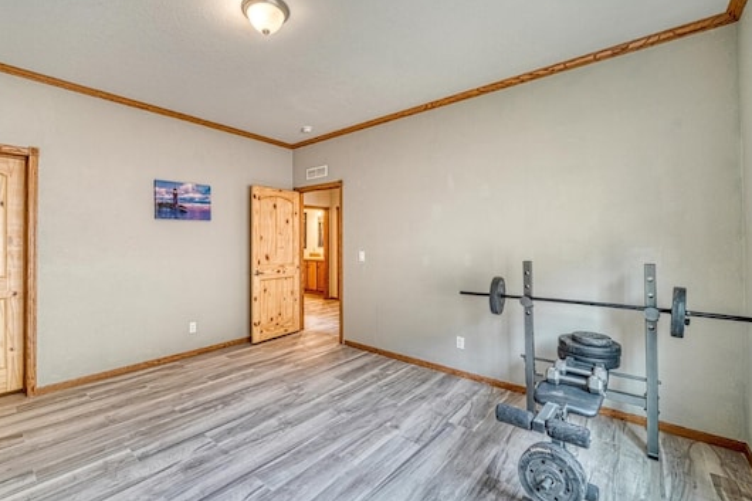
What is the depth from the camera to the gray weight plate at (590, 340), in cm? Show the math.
Edges: (570, 335), (616, 342)
True size across the view ≈ 31.2 cm
Size in pixels = √((616 − 570)² + (342 − 335)²) = 47 px
Focal length ≈ 350 px
Distance from the camera = focal length × true size / size in pixels = 350 × 31.2 / 47 = 232.3 cm
